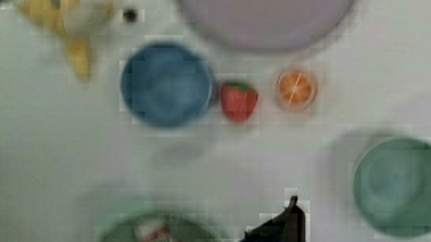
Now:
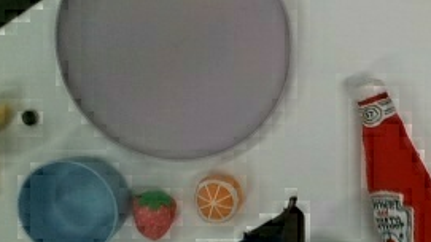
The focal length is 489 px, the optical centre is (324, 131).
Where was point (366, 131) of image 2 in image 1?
hidden
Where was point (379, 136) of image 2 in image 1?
out of view
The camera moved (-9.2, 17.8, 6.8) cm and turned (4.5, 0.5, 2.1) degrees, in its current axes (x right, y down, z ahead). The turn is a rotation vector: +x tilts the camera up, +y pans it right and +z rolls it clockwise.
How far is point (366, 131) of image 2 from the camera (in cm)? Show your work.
In image 1: hidden, so can't triangulate
Estimated depth ≈ 52.6 cm
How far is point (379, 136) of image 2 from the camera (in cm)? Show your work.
In image 1: out of view, so can't triangulate
Estimated depth ≈ 51.8 cm
